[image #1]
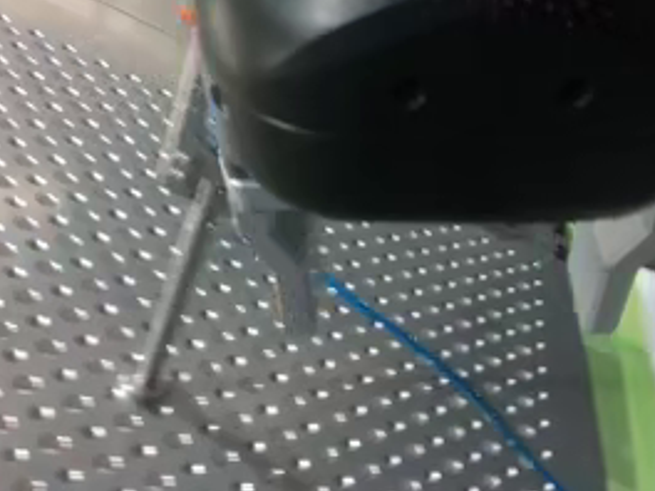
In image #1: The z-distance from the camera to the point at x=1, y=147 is 0.389 metres.
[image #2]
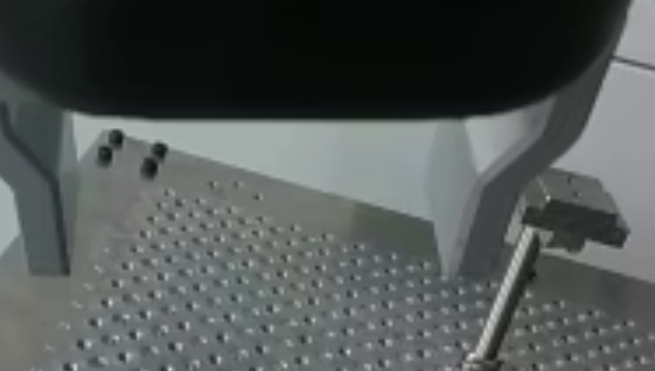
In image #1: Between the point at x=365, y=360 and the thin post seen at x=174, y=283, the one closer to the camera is the thin post seen at x=174, y=283.
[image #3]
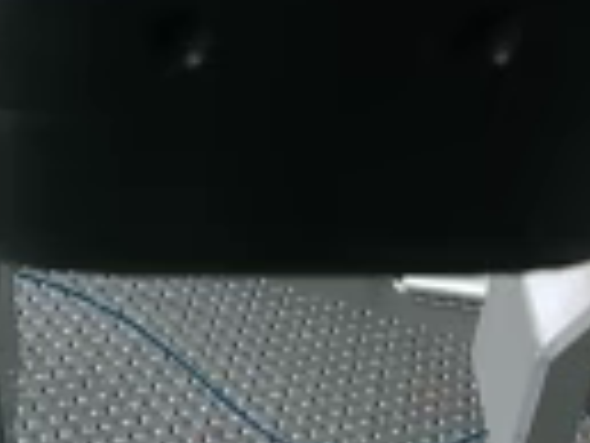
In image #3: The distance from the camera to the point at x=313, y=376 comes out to 0.917 metres.
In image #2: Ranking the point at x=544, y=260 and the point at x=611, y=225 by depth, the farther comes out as the point at x=544, y=260.
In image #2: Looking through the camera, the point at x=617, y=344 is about 0.627 metres away.
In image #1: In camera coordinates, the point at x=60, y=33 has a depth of 0.481 metres.
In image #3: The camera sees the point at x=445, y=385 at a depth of 0.956 metres.
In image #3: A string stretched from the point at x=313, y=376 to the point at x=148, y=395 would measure 0.125 metres.
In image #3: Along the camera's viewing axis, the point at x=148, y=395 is 0.845 metres out.
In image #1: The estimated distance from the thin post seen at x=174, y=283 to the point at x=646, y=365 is 0.318 metres.
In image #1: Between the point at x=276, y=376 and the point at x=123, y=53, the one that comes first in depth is the point at x=276, y=376.
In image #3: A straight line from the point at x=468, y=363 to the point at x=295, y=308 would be 0.128 metres long.
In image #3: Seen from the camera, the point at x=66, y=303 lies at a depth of 0.917 metres.
